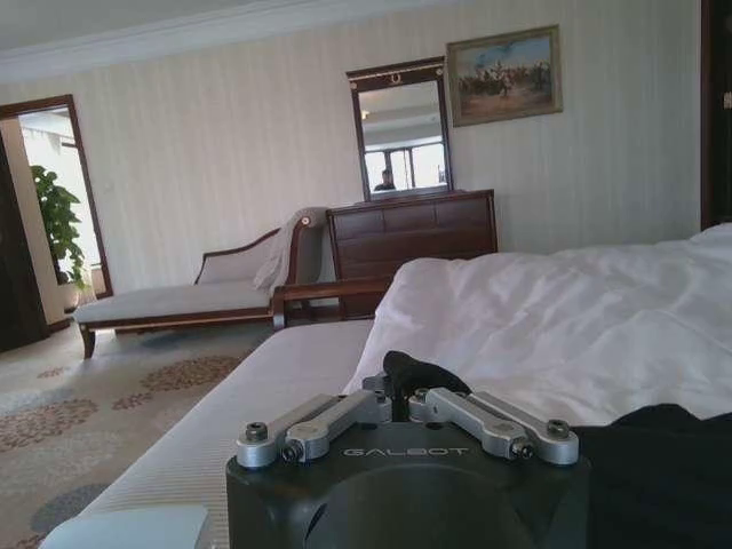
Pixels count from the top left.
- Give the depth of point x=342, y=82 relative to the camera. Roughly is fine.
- About 138 inches.
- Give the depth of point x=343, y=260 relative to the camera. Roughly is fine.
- About 128 inches.
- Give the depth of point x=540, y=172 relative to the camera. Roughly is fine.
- About 135 inches.
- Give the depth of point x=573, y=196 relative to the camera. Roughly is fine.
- About 135 inches.
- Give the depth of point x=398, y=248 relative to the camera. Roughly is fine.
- About 125 inches.
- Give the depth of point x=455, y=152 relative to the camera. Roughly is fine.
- About 137 inches.
